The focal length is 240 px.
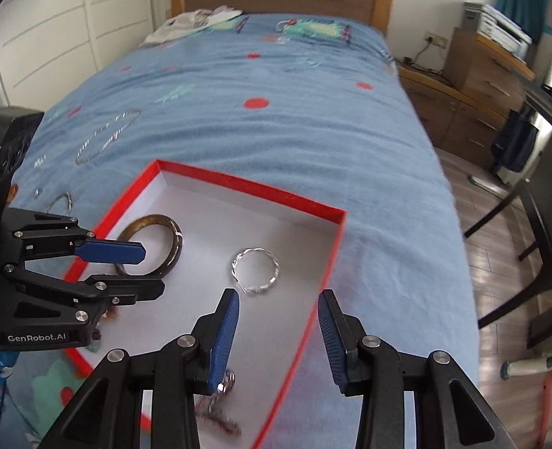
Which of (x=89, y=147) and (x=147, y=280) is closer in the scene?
(x=147, y=280)

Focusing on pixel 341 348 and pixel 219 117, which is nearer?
pixel 341 348

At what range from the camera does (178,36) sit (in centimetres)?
97.4

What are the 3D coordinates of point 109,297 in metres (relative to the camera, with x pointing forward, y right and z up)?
(0.108, -0.094, -0.040)

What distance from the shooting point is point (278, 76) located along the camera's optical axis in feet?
1.630

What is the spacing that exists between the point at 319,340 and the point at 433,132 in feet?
5.066

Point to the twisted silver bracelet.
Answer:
(256, 270)

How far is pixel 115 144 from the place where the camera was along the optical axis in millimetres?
316

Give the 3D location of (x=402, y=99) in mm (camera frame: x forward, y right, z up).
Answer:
(524, 341, 343)

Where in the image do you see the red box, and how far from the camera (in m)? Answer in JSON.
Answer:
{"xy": [251, 191], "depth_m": 0.211}

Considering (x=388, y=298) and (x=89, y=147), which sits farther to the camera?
(x=89, y=147)

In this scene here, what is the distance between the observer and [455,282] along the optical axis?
0.195m

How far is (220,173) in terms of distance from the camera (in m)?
0.210

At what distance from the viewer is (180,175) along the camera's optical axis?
235 mm

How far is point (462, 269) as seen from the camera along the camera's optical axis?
0.210 metres

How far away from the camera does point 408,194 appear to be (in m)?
0.260

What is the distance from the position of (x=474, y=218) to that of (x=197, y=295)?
1279 mm

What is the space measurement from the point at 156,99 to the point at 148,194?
12.73 inches

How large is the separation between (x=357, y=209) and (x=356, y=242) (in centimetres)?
4.1
